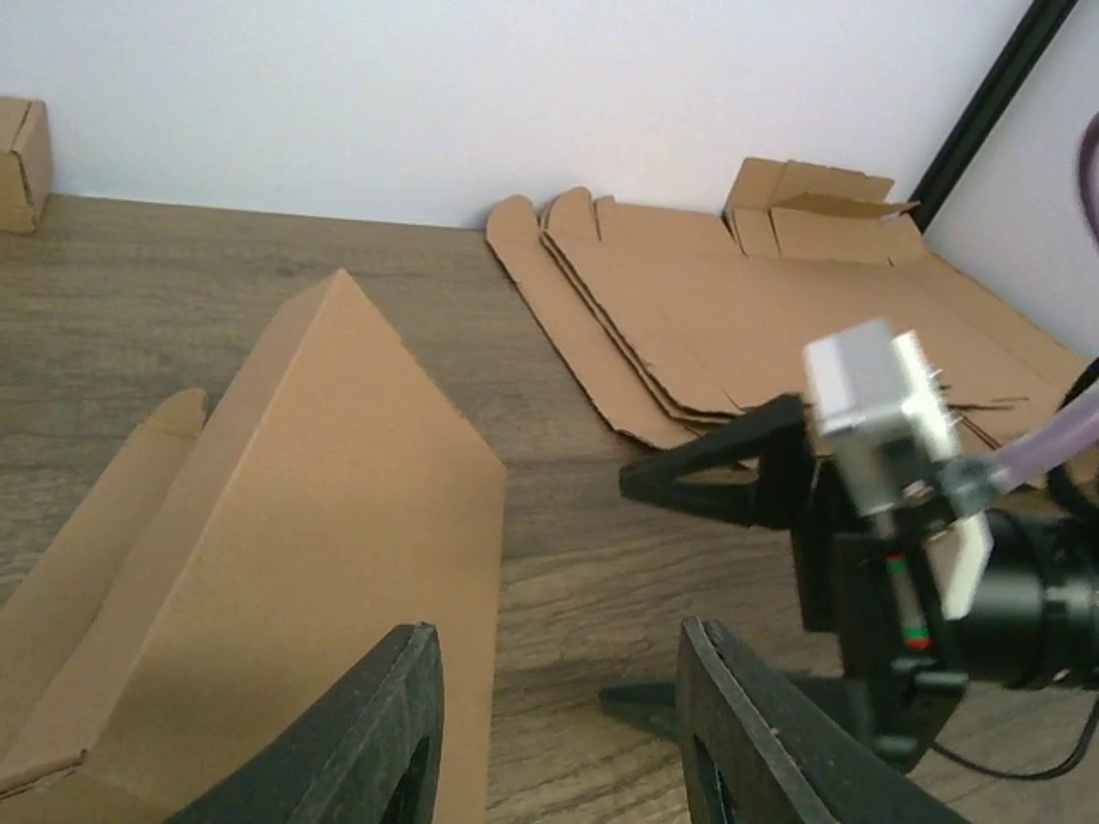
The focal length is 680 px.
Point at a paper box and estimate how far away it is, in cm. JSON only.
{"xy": [330, 514], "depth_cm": 20.8}
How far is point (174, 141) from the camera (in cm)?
50.6
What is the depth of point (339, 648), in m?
0.19
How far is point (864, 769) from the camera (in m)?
0.06
